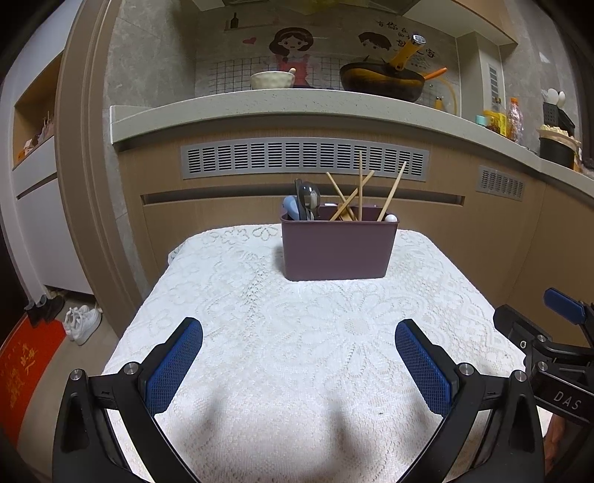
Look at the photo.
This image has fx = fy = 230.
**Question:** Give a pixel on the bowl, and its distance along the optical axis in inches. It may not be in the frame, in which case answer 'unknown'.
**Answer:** (271, 79), 17.0 inches

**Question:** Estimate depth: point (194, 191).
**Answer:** The camera depth at point (194, 191) is 19.7 inches.

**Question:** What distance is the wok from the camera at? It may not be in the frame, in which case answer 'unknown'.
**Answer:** The wok appears at a camera distance of 20.0 inches.

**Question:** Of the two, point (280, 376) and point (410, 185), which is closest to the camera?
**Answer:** Checking point (280, 376) against point (410, 185), the one with less depth is point (280, 376).

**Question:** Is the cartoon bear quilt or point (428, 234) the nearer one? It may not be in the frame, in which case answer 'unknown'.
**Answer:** unknown

